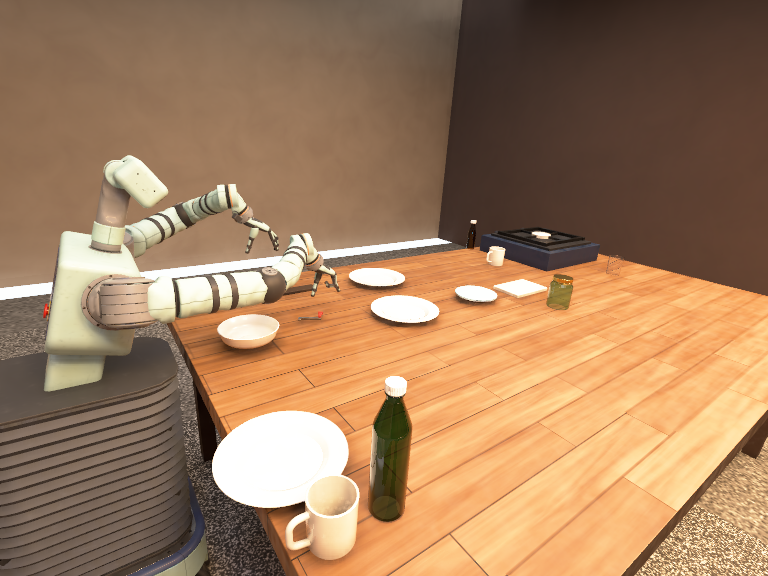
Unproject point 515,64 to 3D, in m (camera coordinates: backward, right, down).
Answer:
(-4.865, 1.570, -2.669)

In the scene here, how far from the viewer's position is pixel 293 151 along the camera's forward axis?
15.287 feet

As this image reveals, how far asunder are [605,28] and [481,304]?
3.932 metres

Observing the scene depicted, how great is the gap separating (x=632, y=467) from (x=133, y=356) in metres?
1.265

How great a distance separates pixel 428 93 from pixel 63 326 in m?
5.507

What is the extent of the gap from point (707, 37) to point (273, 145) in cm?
410.6

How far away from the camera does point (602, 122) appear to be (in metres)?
4.169

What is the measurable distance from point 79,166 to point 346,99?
110.84 inches

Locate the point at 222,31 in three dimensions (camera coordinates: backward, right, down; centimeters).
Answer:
(-390.1, -154.6, -245.6)

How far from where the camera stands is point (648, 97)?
12.488ft

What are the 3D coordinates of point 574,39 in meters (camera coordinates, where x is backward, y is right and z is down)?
(-4.268, 1.996, -2.604)

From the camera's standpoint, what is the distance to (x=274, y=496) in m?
0.711

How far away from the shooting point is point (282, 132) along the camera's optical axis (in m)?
4.522

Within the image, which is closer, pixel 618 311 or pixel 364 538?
pixel 364 538

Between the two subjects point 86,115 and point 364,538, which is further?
point 86,115

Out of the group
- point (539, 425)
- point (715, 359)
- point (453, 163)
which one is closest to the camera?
point (539, 425)

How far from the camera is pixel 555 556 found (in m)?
0.656

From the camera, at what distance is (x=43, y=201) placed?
11.559 feet

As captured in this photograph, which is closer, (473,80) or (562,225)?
(562,225)

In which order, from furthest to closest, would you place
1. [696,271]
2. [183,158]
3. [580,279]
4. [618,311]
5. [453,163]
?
[453,163], [183,158], [696,271], [580,279], [618,311]

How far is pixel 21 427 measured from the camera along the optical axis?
882 millimetres

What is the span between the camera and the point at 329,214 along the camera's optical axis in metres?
5.179

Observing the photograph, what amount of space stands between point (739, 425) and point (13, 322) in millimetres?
4069
